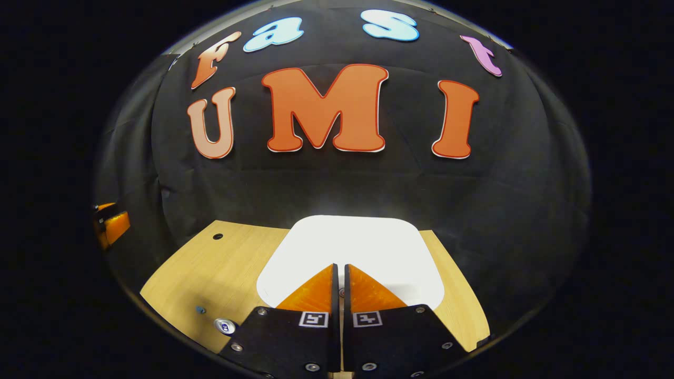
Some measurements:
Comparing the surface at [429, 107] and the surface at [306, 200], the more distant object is the surface at [306, 200].
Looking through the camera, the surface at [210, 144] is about 509 millimetres away.
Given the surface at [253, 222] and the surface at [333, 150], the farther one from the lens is the surface at [253, 222].
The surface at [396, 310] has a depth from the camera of 66 millimetres.
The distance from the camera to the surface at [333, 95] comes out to 395 millimetres.
